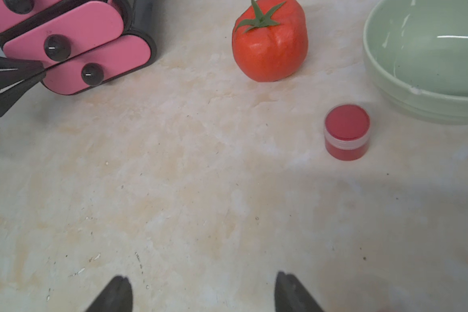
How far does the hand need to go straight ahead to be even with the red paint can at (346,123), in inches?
4.8

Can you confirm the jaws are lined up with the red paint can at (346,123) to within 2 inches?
no

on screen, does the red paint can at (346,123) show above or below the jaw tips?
above

